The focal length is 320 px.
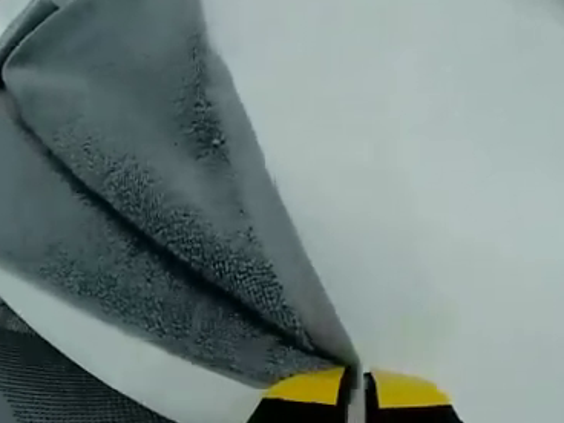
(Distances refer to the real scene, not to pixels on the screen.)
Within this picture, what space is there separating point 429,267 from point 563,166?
10.1cm

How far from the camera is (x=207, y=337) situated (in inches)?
4.68

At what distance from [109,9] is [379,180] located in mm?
216

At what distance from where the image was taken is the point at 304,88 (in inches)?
6.24

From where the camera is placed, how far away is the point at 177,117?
152 mm

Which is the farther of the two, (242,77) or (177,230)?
(242,77)

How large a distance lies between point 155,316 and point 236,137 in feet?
0.286

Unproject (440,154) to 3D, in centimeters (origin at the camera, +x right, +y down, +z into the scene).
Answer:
(7.3, -2.8, 13.7)

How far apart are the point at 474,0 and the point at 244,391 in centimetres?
27.7

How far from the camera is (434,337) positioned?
11.3cm

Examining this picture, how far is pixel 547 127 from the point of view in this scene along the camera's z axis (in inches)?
5.19

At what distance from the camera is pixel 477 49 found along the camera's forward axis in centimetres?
15.4

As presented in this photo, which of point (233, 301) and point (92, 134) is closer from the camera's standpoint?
point (233, 301)

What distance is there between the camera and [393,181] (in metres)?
0.136

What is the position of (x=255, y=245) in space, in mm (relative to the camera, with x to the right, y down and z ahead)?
(-11, 14, 129)

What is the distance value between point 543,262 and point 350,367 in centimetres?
10.1

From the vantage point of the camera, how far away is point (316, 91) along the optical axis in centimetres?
15.7

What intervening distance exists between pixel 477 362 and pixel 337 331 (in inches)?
2.43

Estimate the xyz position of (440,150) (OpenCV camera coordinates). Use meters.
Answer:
(0.074, -0.029, 0.137)

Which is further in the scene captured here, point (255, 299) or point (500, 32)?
point (500, 32)

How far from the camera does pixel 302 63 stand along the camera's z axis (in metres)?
0.164
